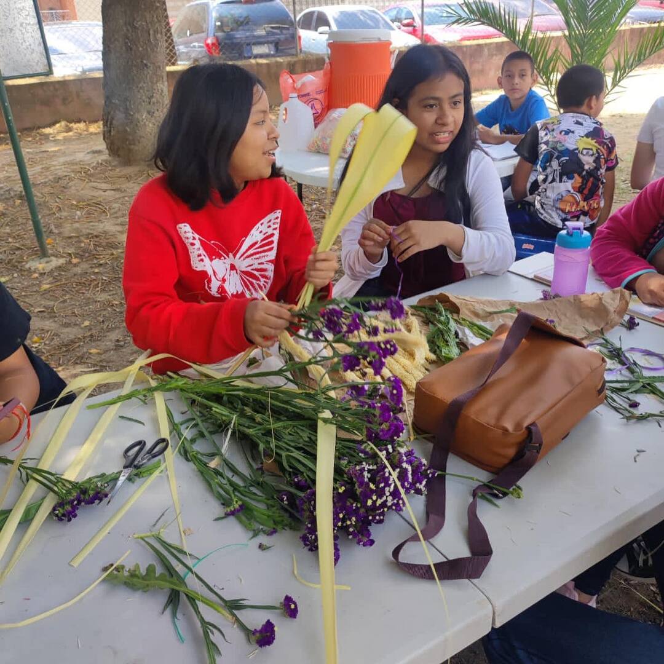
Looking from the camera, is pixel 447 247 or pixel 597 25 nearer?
pixel 447 247

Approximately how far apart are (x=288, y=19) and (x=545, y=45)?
17.0 feet

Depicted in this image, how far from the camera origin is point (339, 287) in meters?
2.45

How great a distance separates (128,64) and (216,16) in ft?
12.3

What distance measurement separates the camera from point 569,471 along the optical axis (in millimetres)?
1206

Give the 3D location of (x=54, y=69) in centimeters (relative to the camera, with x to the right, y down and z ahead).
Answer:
(-416, -394, 938)

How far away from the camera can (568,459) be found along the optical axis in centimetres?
124

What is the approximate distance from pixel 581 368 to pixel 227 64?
51.1 inches

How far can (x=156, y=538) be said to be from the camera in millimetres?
1073

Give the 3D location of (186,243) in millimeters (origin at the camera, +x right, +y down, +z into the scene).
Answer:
(-428, -260, 1841)

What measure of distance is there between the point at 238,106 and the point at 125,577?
128 cm

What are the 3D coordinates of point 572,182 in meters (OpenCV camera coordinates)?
(1.30, -0.80, 3.37)

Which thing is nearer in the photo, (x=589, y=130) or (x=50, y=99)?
(x=589, y=130)

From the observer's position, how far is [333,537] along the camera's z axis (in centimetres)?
98

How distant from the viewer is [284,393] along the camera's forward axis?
125 centimetres

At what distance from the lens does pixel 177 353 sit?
165cm

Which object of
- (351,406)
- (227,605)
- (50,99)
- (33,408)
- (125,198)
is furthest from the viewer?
(50,99)

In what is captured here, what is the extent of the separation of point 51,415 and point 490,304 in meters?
1.19

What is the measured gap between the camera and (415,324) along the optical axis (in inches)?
63.0

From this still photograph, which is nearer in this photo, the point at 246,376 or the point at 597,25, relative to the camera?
the point at 246,376

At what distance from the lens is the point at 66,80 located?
28.6ft

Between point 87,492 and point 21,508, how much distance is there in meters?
0.11

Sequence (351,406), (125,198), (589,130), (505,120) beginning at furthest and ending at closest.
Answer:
(125,198) → (505,120) → (589,130) → (351,406)
